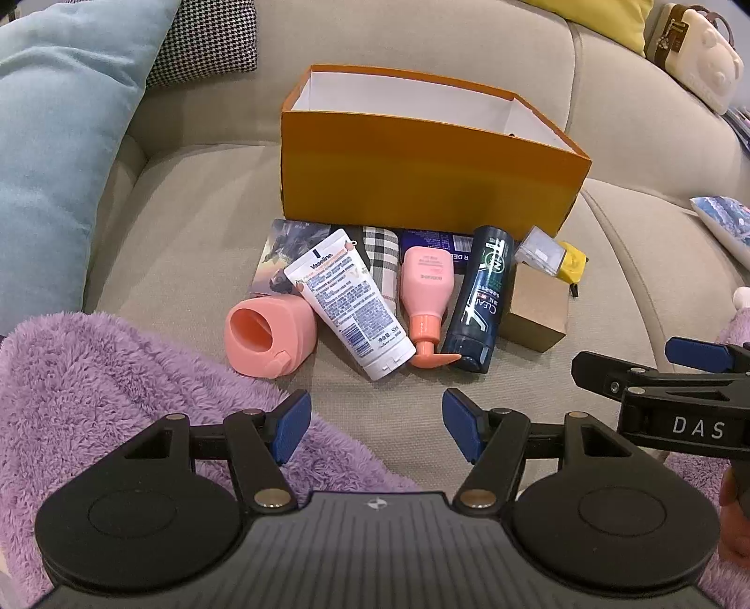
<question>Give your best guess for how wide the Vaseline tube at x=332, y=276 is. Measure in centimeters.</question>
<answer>5cm</answer>
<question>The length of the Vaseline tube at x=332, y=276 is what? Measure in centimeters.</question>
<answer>11cm</answer>
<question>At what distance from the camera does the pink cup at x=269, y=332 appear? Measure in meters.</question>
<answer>0.22m</answer>
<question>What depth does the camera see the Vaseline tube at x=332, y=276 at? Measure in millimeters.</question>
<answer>268mm</answer>
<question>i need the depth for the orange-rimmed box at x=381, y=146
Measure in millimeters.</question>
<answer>255mm</answer>
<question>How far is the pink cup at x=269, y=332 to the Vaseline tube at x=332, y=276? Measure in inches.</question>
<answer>3in</answer>
